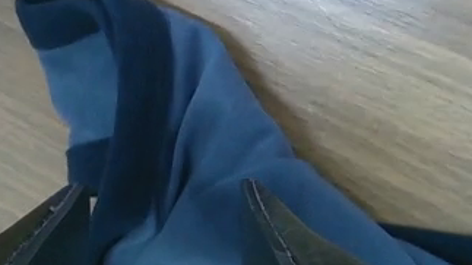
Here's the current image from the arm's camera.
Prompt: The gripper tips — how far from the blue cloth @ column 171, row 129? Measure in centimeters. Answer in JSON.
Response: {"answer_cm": 3}

